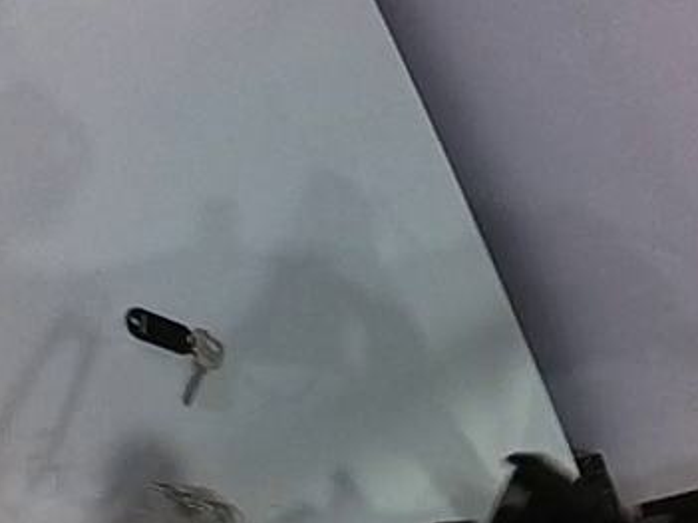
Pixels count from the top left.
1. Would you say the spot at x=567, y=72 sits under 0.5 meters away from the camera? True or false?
False.
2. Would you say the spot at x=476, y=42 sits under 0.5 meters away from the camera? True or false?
False.
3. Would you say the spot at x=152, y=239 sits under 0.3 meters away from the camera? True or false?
False.
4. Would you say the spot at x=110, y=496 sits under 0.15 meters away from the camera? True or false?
False.
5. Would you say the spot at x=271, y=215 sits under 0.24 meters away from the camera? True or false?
False.
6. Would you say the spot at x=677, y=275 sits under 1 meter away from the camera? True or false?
True.
